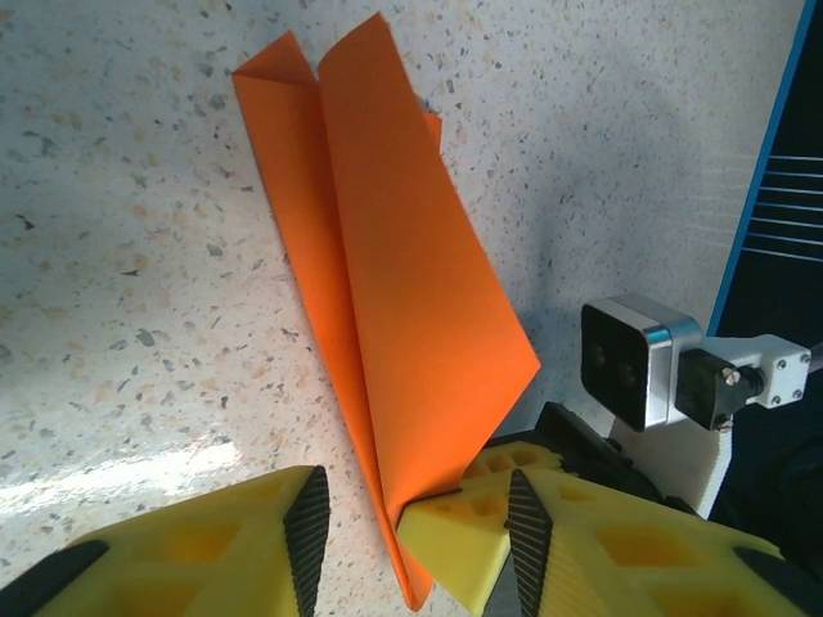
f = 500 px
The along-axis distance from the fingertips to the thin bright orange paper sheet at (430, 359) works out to 5.6 centimeters.
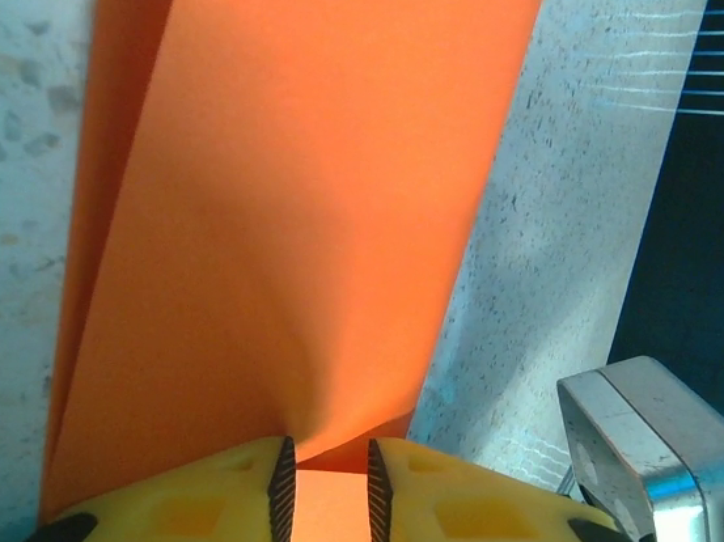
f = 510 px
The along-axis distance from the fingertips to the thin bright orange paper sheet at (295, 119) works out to 0.6 centimeters.
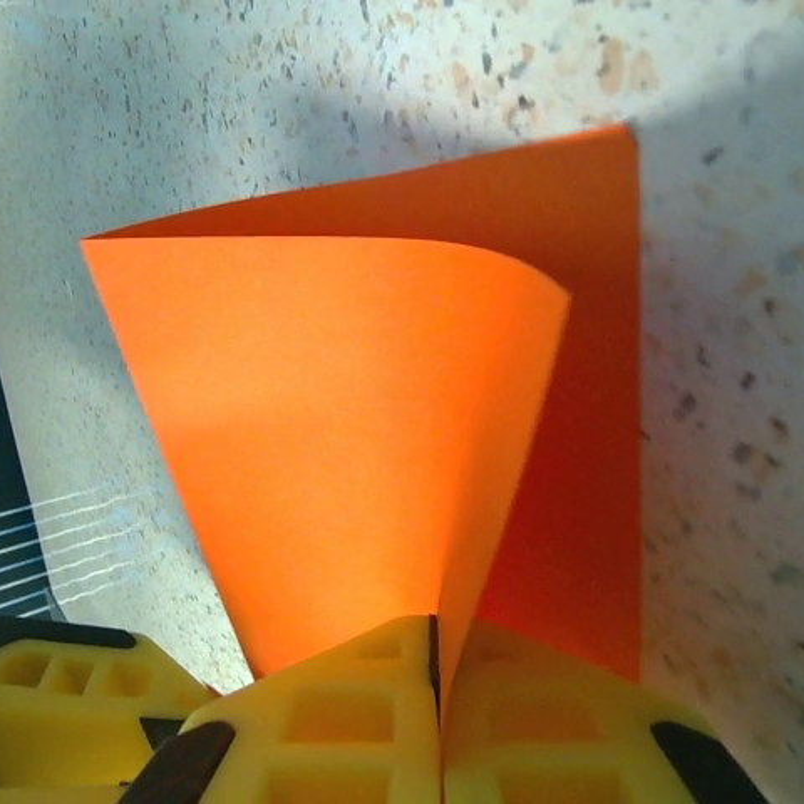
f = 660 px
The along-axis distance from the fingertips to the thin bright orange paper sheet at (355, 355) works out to 2.8 centimeters.
